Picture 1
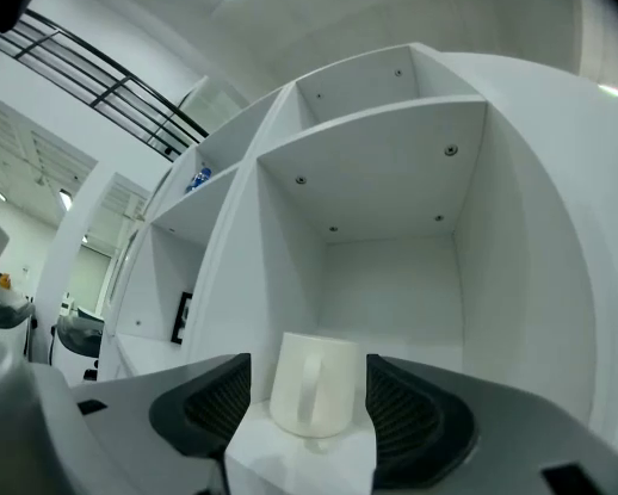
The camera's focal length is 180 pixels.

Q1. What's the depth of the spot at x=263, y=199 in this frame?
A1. 0.220 meters

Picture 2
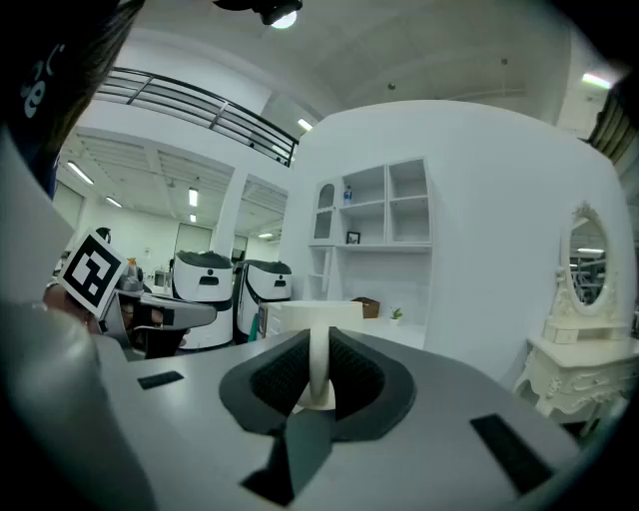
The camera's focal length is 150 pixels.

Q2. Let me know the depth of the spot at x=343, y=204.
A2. 1.259 meters

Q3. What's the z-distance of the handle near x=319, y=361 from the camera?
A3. 0.093 meters

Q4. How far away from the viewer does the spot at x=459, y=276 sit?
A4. 0.781 meters

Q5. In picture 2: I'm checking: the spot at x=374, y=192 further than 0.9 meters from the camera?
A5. yes

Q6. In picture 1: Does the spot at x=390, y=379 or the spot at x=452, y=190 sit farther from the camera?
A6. the spot at x=452, y=190

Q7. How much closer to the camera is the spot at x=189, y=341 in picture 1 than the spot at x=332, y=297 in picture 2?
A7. 1.066 meters

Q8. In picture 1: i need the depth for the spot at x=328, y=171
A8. 0.224 meters

